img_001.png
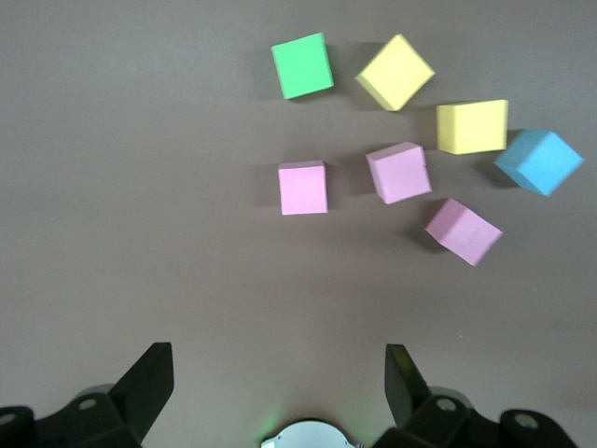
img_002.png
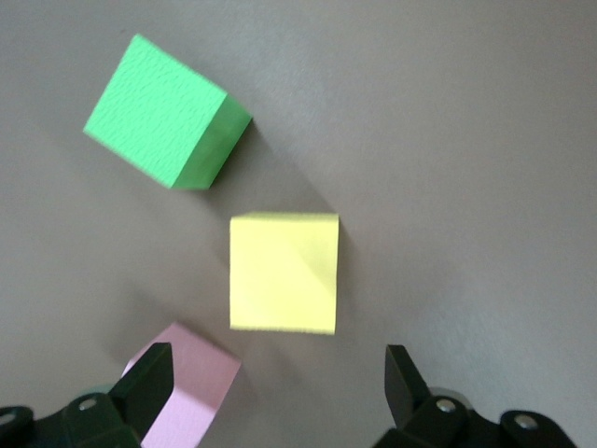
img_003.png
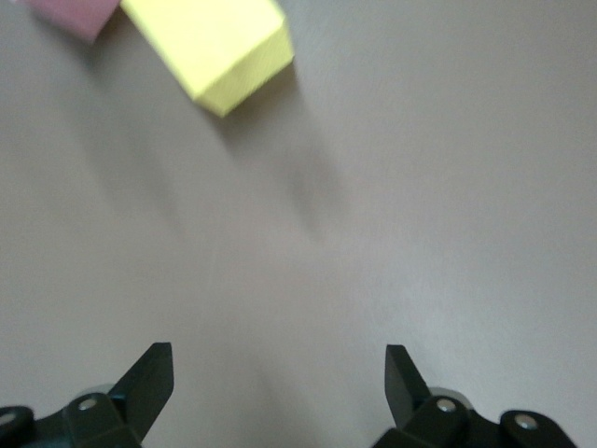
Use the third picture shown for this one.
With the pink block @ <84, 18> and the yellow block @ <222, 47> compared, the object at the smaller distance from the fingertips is the yellow block.
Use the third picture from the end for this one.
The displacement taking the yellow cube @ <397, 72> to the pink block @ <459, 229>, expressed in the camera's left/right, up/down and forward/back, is 10 cm to the right, 19 cm down and 6 cm forward.
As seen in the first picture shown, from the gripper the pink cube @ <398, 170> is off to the right.
